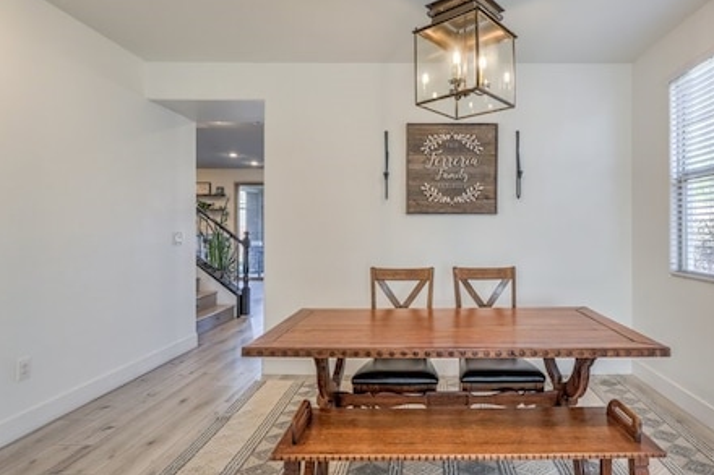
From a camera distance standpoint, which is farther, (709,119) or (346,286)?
(346,286)

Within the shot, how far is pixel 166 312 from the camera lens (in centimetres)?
425

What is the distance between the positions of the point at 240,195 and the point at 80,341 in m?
7.22

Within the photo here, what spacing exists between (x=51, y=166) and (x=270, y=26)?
1.65 metres

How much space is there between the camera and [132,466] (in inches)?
96.5

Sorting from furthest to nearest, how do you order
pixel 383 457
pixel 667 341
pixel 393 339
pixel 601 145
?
pixel 601 145, pixel 667 341, pixel 393 339, pixel 383 457

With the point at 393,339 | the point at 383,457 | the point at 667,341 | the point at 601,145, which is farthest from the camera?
the point at 601,145

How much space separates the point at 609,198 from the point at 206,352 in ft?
13.1

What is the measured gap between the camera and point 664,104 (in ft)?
9.20

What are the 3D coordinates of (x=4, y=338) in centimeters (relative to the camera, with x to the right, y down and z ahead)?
(-191, 55, 276)

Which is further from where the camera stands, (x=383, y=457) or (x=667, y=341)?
(x=667, y=341)

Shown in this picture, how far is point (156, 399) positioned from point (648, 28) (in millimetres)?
4295

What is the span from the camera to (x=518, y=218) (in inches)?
135

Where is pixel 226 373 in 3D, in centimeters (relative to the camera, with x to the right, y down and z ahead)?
(-104, 113, 387)

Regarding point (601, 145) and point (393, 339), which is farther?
point (601, 145)

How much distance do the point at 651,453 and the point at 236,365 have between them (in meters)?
3.40

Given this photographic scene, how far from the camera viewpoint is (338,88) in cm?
364

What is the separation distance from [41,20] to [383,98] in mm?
2230

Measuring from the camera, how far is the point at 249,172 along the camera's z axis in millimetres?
10157

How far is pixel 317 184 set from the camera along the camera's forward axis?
12.1 ft

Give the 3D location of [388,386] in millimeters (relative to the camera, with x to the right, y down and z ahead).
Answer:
(179, 750, 2207)

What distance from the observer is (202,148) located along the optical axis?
781cm

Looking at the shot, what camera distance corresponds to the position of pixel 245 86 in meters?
3.75
